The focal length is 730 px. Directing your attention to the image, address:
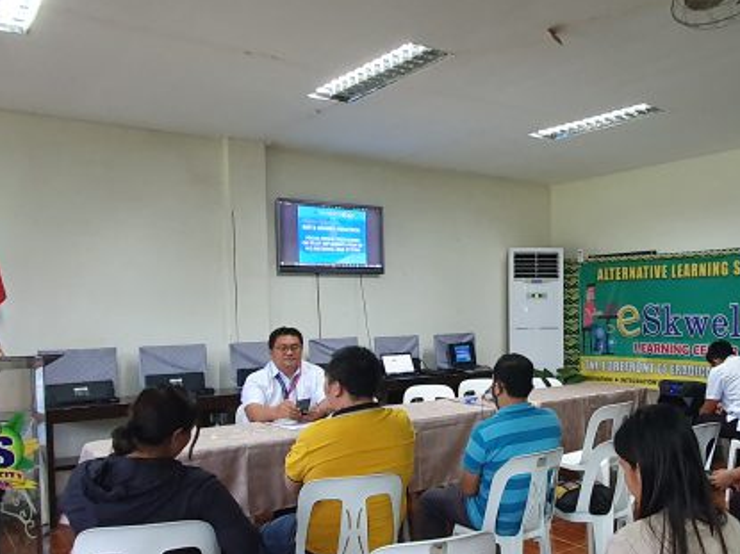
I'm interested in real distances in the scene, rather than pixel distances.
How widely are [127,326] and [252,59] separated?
2.62 m

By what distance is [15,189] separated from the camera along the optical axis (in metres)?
5.87

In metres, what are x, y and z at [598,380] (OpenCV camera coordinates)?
(2.50, 1.12, 7.53)

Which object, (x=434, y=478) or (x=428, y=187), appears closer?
(x=434, y=478)

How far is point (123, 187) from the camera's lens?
6.24m

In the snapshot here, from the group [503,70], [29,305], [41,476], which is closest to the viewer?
[41,476]

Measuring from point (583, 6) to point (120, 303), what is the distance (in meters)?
4.23

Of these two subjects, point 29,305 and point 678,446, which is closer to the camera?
point 678,446

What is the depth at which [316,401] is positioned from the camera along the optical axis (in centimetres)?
441

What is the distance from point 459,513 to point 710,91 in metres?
3.32

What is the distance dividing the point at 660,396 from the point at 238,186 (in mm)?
4157

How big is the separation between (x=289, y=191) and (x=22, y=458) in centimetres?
377

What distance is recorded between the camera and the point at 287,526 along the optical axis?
2.92 metres

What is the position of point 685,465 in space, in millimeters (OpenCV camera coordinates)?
(714, 426, 1516)

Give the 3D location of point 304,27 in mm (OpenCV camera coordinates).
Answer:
(-276, -1248, 3979)

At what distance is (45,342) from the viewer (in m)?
5.89

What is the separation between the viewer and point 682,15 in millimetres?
2496

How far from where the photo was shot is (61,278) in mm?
5988

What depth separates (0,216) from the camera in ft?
19.1

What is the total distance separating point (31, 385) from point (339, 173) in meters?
3.98

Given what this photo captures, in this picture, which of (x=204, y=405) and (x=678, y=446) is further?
(x=204, y=405)

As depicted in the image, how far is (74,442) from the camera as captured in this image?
5.92 metres

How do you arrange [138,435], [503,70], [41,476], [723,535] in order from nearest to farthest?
[723,535], [138,435], [41,476], [503,70]
